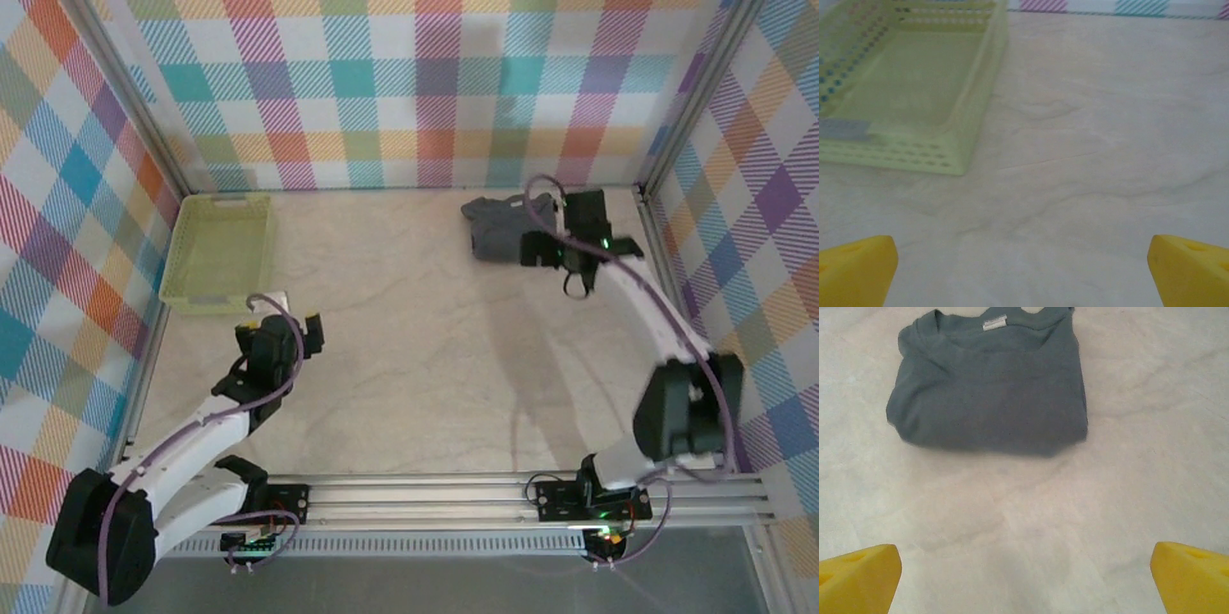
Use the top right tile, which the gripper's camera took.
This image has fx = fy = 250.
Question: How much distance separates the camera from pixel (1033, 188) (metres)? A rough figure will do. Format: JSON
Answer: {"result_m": 0.25}

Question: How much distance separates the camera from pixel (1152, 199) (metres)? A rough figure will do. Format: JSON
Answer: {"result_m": 0.23}

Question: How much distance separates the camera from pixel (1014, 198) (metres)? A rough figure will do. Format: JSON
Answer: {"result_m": 0.24}

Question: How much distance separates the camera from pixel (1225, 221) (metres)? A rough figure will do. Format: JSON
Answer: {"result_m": 0.22}

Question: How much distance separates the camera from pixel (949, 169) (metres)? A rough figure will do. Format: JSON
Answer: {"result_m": 0.25}

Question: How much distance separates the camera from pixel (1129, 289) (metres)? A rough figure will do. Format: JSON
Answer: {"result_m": 0.19}

